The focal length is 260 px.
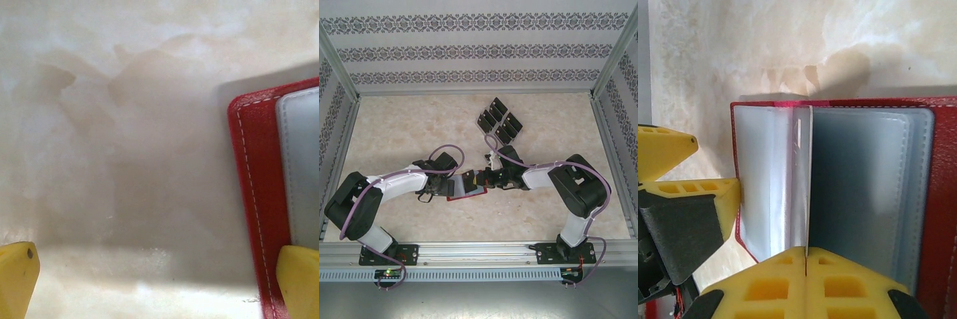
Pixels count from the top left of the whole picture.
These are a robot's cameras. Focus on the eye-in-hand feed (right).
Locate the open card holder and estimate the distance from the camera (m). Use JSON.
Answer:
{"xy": [955, 187], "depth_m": 0.072}

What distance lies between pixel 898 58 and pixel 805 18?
0.188 ft

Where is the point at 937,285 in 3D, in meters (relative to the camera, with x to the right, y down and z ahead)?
(0.043, 0.039, 0.079)

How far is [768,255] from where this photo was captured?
0.492ft

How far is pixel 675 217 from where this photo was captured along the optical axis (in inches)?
5.38

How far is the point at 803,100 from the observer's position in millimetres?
128

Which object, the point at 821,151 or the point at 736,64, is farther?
the point at 736,64

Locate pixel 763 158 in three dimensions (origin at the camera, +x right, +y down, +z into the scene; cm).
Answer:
(-1.8, -0.1, 14.6)

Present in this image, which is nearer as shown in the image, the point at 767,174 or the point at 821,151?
the point at 821,151

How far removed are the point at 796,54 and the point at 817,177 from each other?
6.2 centimetres

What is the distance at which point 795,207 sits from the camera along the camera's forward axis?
0.402 feet

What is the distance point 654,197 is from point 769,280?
9.3 centimetres

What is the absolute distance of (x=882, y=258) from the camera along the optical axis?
8.9 centimetres

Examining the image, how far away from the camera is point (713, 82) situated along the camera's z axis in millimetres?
229

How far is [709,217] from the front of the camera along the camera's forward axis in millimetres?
151

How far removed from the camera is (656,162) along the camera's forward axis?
0.23 metres

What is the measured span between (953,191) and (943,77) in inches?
1.29

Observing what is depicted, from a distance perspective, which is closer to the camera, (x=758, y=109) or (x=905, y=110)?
(x=905, y=110)
